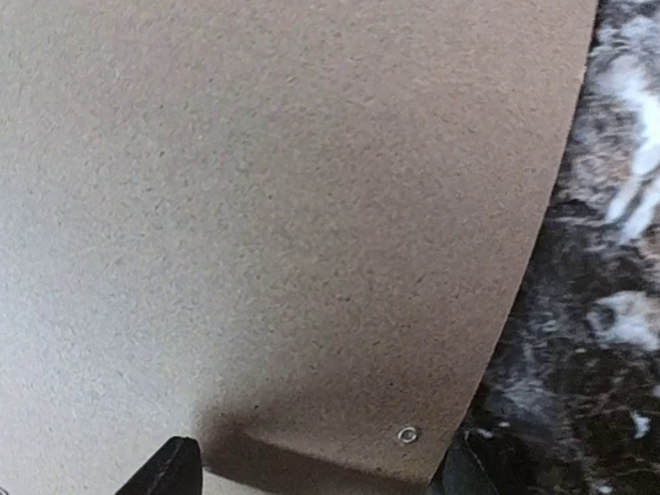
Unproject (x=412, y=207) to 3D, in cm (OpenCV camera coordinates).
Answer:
(1.6, -0.8, 9.0)

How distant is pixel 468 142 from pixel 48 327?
0.377 ft

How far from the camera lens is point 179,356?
10.1 cm

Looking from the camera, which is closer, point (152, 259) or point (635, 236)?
point (635, 236)

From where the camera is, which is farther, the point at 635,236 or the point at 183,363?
the point at 183,363

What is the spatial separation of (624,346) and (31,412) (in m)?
0.156

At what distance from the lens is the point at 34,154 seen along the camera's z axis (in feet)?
0.341

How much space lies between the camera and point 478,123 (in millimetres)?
87

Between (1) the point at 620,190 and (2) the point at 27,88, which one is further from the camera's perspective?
(2) the point at 27,88

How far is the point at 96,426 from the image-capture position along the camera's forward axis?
0.352ft

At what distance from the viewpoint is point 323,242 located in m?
0.093

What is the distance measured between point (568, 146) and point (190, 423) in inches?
4.27

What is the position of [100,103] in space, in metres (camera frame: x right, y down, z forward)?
(-0.057, -0.035, 0.099)

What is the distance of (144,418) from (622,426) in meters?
0.111

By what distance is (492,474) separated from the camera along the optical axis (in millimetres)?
75

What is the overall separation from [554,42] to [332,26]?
0.158 ft

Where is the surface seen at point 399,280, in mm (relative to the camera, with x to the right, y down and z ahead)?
(14, 7, 92)

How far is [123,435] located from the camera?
106mm

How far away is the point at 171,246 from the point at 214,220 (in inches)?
0.48

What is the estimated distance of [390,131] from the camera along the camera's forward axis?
0.089m

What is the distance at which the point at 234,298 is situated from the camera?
3.84 inches
